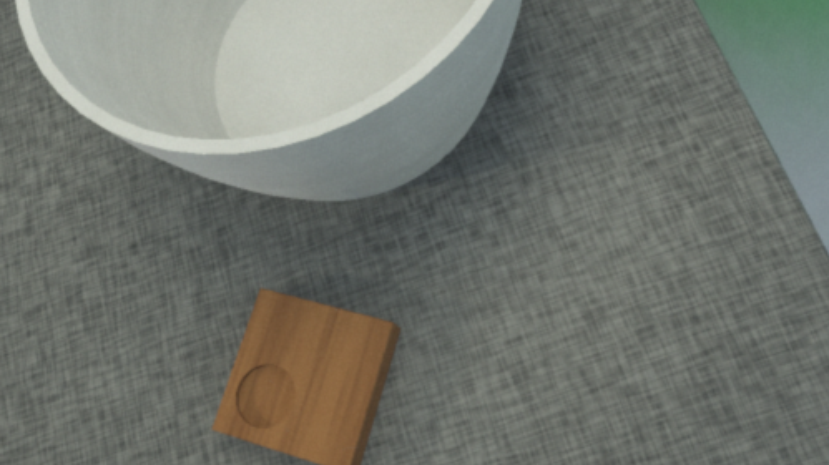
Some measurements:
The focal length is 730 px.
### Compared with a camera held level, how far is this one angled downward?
Roughly 68 deg

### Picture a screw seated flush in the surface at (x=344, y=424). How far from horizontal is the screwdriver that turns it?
Roughly 90 deg

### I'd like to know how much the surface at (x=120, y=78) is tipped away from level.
Roughly 78 deg

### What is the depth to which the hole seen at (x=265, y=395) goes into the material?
Roughly 0.3cm

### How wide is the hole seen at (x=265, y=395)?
Roughly 2.6cm

